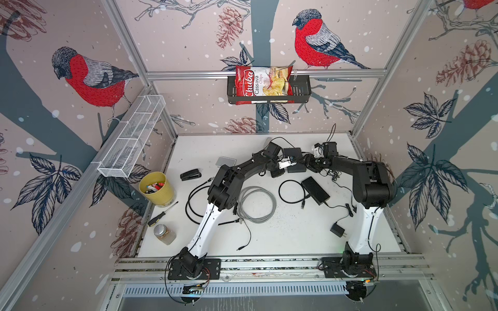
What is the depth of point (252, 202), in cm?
93.1
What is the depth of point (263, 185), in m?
0.990
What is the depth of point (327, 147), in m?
0.875
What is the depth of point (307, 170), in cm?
104.4
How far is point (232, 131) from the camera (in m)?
1.268
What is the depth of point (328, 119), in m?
1.207
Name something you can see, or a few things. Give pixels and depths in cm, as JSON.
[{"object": "black coiled short cable", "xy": [303, 201], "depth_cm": 92.9}]
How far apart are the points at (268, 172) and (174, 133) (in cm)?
70.0
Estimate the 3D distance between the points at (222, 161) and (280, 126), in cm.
45.0
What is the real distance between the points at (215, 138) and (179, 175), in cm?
34.4
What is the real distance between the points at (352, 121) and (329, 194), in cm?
54.4
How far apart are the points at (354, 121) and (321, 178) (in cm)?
48.8
